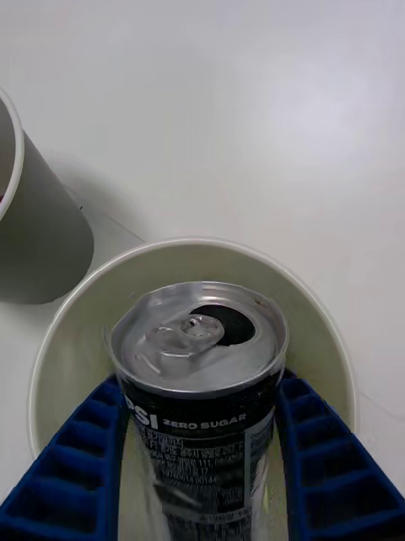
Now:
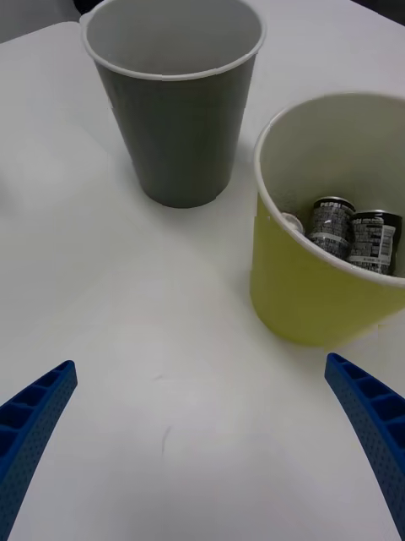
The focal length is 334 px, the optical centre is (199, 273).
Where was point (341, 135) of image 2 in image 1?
[161, 272]
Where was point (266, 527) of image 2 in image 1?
out of view
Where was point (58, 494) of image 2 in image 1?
out of view
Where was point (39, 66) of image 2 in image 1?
out of view
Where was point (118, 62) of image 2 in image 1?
out of view
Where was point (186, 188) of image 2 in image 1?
[38, 297]
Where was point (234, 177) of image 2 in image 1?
[99, 242]
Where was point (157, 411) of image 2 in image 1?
out of view
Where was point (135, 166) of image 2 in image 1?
out of view
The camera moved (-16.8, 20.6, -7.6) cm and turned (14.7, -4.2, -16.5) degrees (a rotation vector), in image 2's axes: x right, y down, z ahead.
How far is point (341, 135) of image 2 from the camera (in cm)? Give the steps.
Same point in image 1: (161, 272)
Lens distortion: small
Without the rotation = (161, 272) rotated by (-14.7, 4.2, 16.5) degrees = (174, 350)
Disparity in y = 350 - 135 = 215 px
Pixels from centre = 350 - 273 = 77 px
Depth = (focal length * move down - pixels from centre * move ahead) / disparity = (334 * 20.6 - 77 * (-7.6)) / 215 = (6880.4 - (-585.2)) / 215 = 7465.6 / 215 = 34.7 cm
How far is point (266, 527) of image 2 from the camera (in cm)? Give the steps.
Same point in image 1: out of view, so can't triangulate
Depth ≈ 33.0 cm
